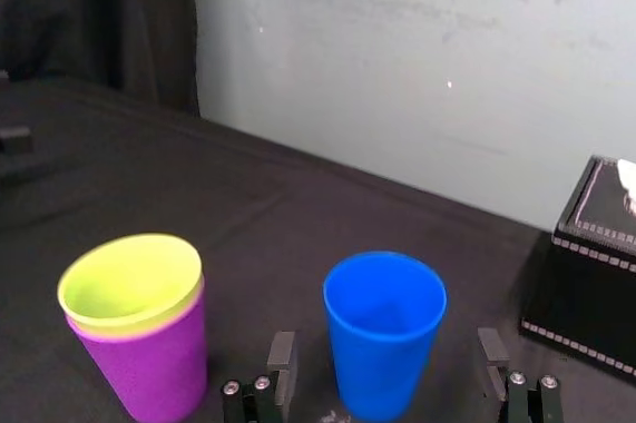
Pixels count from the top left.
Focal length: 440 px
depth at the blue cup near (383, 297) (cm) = 26.5
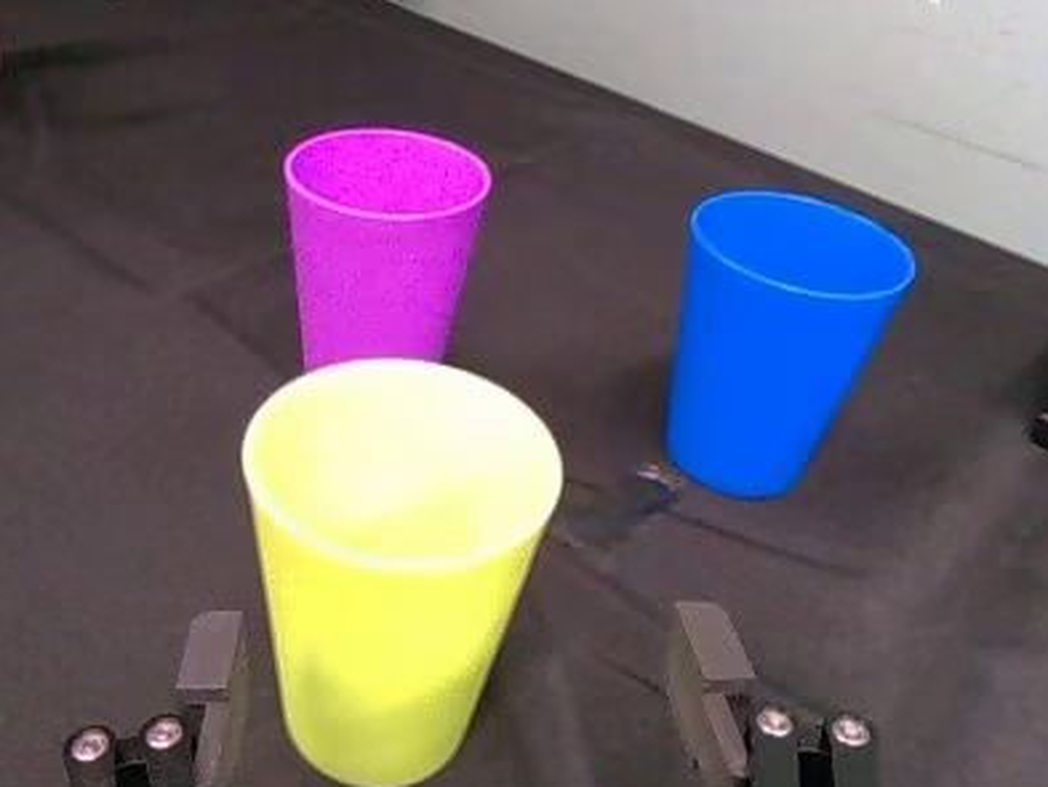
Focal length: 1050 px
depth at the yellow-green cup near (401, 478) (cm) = 24.6
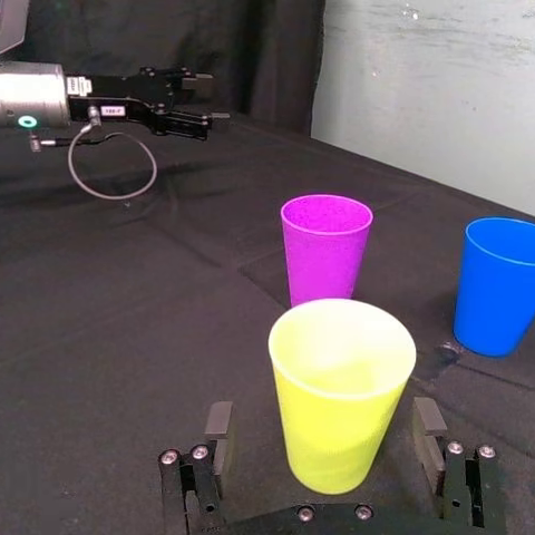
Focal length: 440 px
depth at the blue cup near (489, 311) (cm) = 28.3
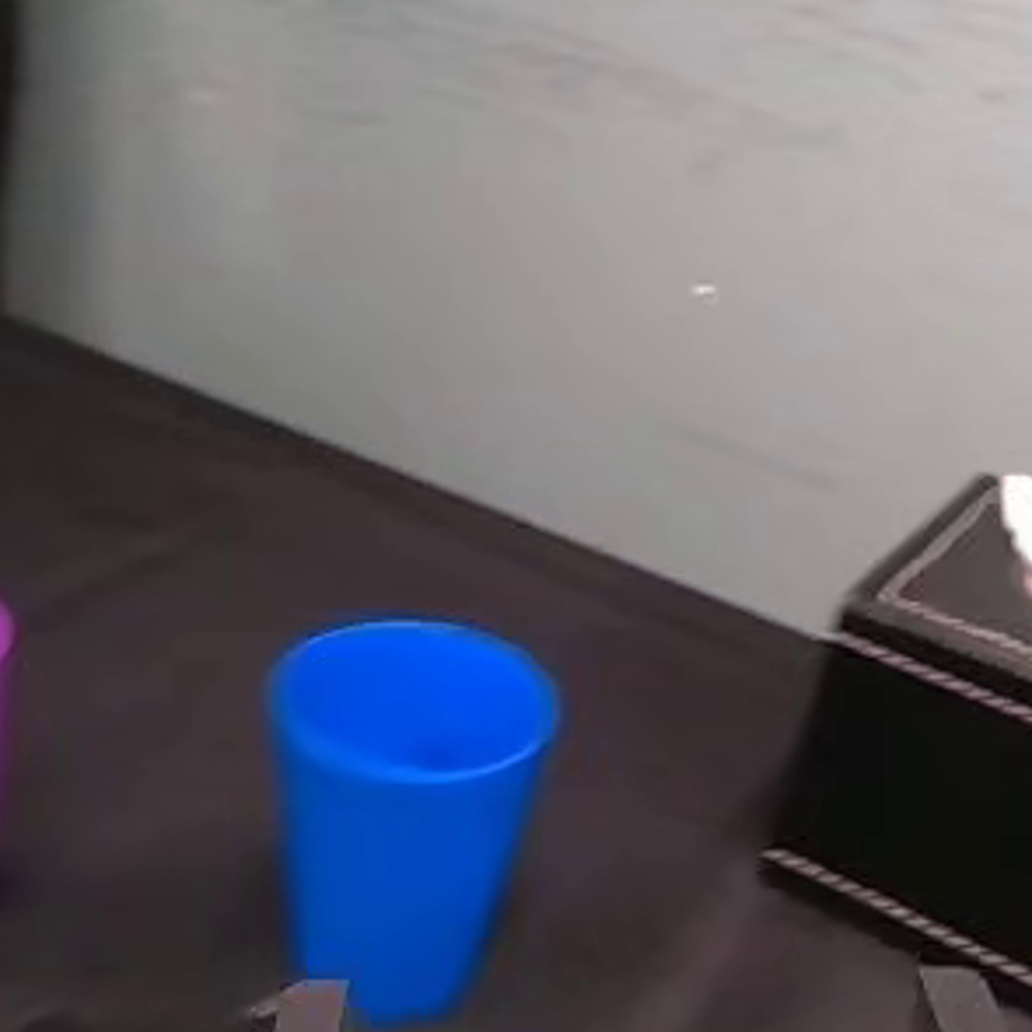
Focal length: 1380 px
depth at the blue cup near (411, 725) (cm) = 35.0
